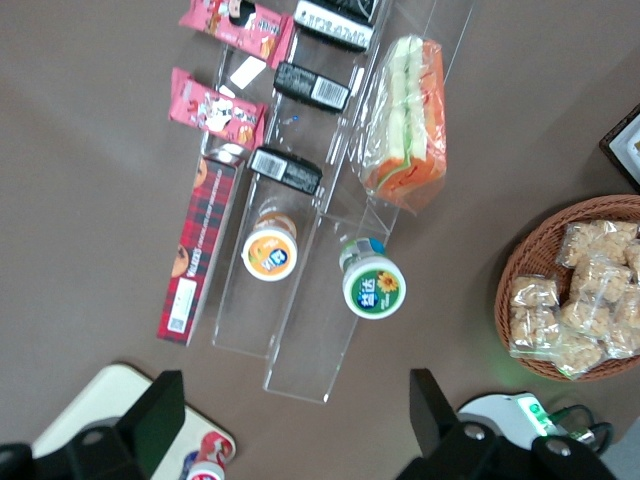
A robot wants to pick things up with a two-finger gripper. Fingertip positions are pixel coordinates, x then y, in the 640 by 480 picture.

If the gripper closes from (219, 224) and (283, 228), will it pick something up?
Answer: No

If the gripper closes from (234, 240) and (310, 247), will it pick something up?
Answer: Yes

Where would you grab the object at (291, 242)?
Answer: [[239, 235], [306, 256]]

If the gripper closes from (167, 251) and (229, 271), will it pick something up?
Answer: Yes

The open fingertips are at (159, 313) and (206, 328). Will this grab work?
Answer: No

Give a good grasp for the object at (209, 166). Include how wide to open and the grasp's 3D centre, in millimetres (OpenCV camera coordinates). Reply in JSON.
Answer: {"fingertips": [[176, 242], [226, 258]], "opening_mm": 64, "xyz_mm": [-152, 13, 478]}

